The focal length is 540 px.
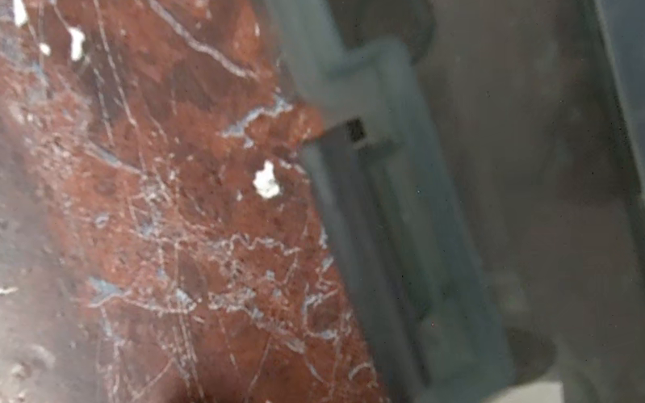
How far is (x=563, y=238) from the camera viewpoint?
11.8 centimetres

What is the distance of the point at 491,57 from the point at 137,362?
0.089 meters

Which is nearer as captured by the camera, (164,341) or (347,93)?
(347,93)

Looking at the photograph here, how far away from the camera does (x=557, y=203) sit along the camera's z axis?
11.7 centimetres

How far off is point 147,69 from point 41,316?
0.049m

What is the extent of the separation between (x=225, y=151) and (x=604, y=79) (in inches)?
3.00

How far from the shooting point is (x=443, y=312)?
0.063 meters

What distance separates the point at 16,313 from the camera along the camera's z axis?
0.100 meters

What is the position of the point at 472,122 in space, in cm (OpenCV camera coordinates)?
(2.9, -1.4, 11.3)

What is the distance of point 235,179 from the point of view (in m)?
0.106

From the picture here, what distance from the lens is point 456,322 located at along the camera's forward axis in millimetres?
63

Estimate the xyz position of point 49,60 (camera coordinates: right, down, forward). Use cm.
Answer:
(-5.0, -2.4, 9.9)

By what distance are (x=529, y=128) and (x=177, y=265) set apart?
7.5cm

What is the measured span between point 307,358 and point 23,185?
63 millimetres

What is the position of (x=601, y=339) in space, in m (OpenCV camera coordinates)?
(0.059, 0.028, 0.121)

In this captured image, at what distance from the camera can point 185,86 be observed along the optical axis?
4.07 inches

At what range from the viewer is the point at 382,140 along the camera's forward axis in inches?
2.43

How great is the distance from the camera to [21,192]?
0.099m

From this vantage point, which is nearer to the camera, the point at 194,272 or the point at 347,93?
the point at 347,93

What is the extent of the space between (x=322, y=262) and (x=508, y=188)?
4.0cm
